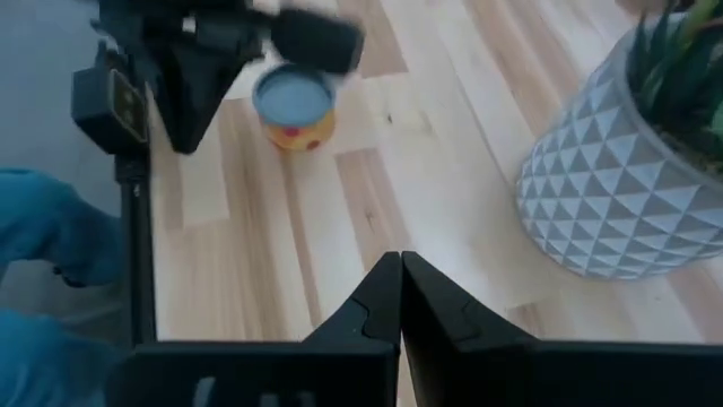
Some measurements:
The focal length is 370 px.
- Which is at a greater distance from the camera, the point at (689, 149) or the point at (145, 306)?
= point at (145, 306)
- Camera-to-point at (425, 112) range? Answer in millimeters. Leave out the unit.
= 330
- How far is it from the point at (689, 149) over to the point at (425, 112)? Answer in millimeters. Leave out the unit.
= 195
- Let me know the depth of the point at (141, 135). Answer in millimeters. Leave out the unit.
= 279
- closer one? the point at (460, 250) / the point at (23, 136)
= point at (460, 250)
